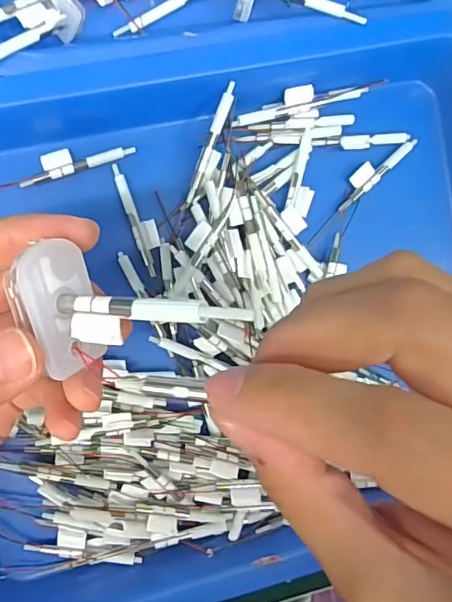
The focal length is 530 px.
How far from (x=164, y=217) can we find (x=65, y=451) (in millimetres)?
130

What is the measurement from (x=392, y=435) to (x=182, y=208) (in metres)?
0.200

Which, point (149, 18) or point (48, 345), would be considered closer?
point (48, 345)

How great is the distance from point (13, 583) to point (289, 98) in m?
0.286

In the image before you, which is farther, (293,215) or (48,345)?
(293,215)

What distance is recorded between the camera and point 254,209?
0.903 ft

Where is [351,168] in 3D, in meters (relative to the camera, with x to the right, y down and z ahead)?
(0.067, -0.072, 0.297)

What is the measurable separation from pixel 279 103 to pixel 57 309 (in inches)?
7.62

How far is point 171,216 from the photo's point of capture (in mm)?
274

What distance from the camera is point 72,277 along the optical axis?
0.466 feet

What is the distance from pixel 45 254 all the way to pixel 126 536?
179 mm

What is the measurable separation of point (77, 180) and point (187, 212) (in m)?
0.058

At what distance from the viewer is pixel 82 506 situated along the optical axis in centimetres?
25.6

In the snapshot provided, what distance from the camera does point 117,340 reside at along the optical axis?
133 millimetres

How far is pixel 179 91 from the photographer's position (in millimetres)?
263

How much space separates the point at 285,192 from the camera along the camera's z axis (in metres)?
0.288

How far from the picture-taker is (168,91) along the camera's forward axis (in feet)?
0.855

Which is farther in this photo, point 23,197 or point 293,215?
point 293,215

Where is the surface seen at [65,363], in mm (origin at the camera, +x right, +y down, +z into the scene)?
(-45, 17, 141)

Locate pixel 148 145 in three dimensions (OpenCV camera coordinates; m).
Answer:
(-0.041, -0.080, 0.270)

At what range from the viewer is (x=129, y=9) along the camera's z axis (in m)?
0.263
